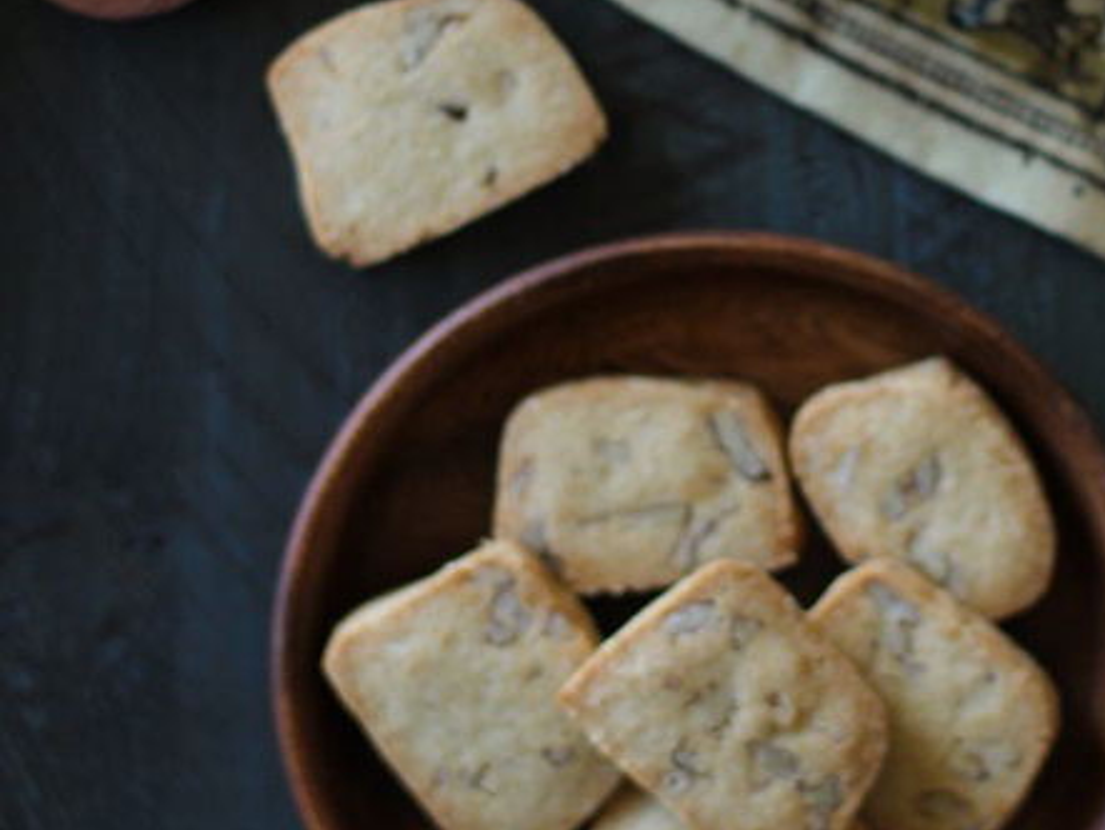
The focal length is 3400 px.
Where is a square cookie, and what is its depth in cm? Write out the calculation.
Location: (426, 116)
Edges: (293, 161), (576, 66)
Span in pixels = sqrt((576 - 293)^2 + (161 - 66)^2) = 299 px
True span ≈ 5.5 cm
Depth = focal length * true span / span in pixels = 3400 * 5.5 / 299 = 62.5 cm
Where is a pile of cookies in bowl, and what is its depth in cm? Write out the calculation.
Location: (728, 668)
Edges: (393, 768), (1053, 558)
Span in pixels = sqrt((1053 - 393)^2 + (768 - 558)^2) = 693 px
True span ≈ 12.7 cm
Depth = focal length * true span / span in pixels = 3400 * 12.7 / 693 = 62.3 cm
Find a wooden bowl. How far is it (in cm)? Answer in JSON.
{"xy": [446, 503], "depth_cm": 63.4}
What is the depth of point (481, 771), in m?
0.622
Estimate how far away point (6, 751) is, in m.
0.643
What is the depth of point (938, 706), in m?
0.621
